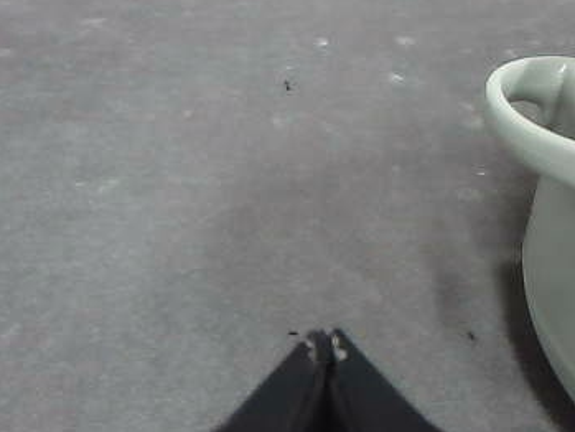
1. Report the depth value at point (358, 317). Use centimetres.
32
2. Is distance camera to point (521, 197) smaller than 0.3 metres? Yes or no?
No.
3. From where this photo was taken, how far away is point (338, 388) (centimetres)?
11
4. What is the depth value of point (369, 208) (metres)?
0.39
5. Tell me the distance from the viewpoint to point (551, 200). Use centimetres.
25
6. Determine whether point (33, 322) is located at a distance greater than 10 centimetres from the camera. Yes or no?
Yes.
